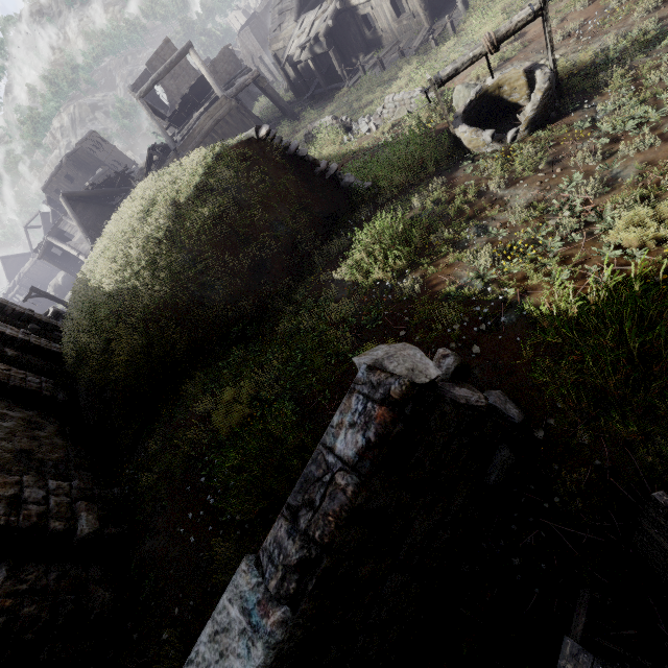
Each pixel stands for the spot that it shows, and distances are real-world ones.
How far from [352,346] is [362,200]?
191 inches

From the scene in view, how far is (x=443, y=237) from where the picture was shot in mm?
6254

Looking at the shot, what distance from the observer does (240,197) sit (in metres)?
7.50

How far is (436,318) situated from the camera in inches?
197

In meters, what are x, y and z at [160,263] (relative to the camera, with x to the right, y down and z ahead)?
(-3.74, -1.52, 7.19)

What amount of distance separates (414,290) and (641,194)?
10.7 feet

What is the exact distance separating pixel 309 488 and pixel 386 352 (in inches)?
38.1

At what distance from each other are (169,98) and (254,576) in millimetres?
49764

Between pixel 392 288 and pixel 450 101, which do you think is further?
pixel 450 101

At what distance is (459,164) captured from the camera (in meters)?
7.55

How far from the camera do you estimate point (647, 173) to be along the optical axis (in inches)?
184

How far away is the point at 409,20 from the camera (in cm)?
1717

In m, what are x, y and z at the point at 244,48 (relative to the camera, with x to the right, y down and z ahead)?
(-13.75, -43.99, 51.47)

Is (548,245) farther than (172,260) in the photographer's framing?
No

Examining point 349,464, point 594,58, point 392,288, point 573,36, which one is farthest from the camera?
point 573,36

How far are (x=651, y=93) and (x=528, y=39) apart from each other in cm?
685

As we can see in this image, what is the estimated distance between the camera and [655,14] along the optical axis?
7.09 metres

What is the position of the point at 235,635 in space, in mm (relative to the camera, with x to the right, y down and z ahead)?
(-514, 1568, 1739)

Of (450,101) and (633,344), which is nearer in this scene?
(633,344)

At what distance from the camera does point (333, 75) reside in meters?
24.0

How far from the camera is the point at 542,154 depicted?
20.9 feet

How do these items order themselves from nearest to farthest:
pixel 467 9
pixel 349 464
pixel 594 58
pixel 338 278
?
pixel 349 464, pixel 338 278, pixel 594 58, pixel 467 9

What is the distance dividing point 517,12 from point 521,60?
4.92m
